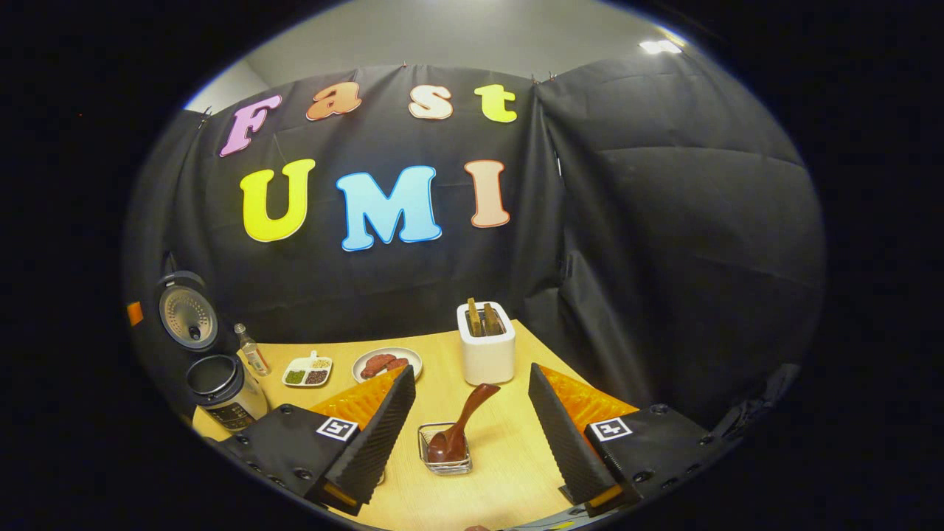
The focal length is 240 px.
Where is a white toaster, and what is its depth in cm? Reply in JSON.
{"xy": [487, 343], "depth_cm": 49.3}
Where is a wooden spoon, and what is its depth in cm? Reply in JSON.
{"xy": [466, 416], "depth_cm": 30.5}
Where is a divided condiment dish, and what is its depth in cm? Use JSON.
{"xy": [307, 372], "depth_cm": 51.1}
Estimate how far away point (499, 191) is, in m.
0.953
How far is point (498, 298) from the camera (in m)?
1.018
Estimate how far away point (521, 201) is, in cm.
99.3
